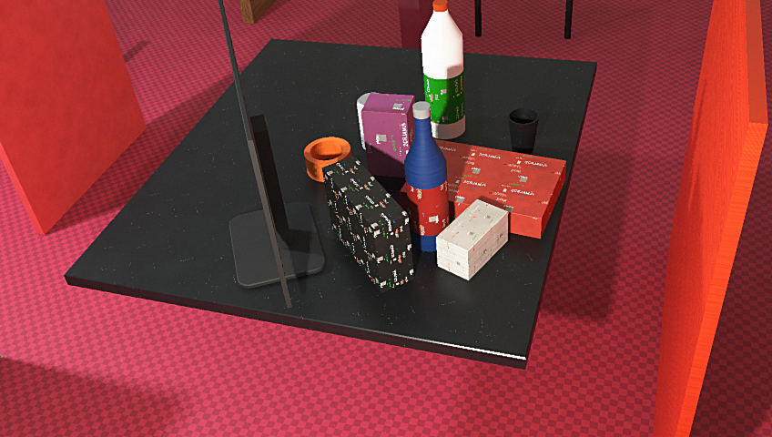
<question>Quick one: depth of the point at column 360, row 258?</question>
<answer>4.9 ft</answer>
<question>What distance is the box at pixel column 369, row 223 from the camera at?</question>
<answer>4.5 ft</answer>
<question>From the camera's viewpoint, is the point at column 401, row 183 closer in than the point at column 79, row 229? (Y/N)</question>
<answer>Y</answer>
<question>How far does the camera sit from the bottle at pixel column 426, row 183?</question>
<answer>4.7 ft</answer>
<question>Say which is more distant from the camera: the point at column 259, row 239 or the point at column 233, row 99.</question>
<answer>the point at column 233, row 99</answer>
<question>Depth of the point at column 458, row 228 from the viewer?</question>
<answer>4.8 ft</answer>
